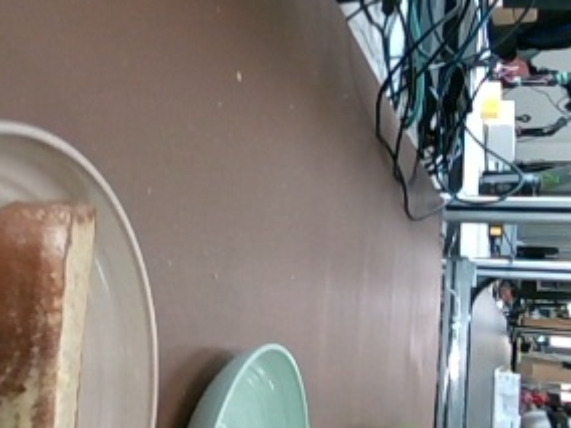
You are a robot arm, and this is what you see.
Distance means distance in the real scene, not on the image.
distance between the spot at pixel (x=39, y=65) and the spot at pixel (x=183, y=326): 180 mm
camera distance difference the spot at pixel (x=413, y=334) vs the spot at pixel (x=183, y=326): 757 mm
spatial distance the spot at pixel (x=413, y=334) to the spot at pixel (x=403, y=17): 465 mm
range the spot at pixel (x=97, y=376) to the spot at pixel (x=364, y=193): 565 mm
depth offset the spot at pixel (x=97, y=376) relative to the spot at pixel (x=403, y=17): -639 mm
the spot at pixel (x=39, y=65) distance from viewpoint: 286 mm
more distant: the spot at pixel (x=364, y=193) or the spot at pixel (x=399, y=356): The spot at pixel (x=399, y=356)
